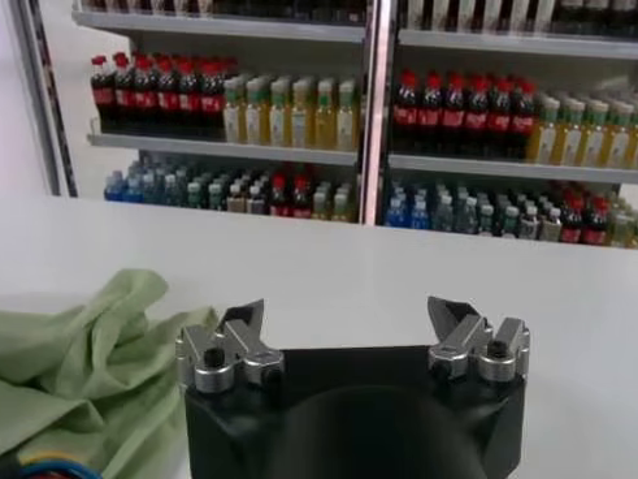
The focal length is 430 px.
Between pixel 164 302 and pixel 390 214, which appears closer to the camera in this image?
pixel 164 302

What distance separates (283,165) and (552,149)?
3.004 ft

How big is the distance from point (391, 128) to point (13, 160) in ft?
5.984

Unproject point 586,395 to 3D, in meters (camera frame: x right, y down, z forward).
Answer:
(0.198, 0.115, 0.296)

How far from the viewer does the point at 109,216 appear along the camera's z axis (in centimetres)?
55.9

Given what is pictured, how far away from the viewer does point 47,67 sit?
201.3cm

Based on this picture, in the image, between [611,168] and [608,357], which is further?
[611,168]

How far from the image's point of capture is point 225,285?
1.374ft

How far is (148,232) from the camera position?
51.9 centimetres

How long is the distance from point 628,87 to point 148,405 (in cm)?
177.9

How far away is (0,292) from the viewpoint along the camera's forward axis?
0.398 m

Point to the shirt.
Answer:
[53, 371]

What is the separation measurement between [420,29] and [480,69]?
1.114ft

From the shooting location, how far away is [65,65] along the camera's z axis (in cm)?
203.1

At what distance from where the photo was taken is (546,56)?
1397 millimetres

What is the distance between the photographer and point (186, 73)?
135.7 centimetres

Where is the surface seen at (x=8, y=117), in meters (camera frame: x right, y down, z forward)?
(-1.388, -0.545, 2.030)

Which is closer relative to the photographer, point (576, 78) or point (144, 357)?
point (144, 357)
